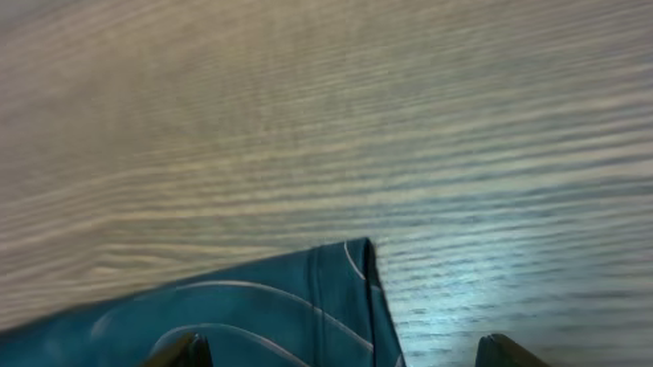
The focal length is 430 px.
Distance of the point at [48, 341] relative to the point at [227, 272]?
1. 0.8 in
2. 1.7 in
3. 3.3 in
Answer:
3.
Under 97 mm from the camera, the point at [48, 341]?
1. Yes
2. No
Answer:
2.
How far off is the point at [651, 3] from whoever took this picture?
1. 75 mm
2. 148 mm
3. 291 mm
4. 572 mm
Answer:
2.
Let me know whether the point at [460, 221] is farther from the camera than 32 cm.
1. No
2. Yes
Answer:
1.
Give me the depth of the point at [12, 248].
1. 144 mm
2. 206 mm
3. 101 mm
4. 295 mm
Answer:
2.
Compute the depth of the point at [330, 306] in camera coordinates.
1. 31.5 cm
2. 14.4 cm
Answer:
2.
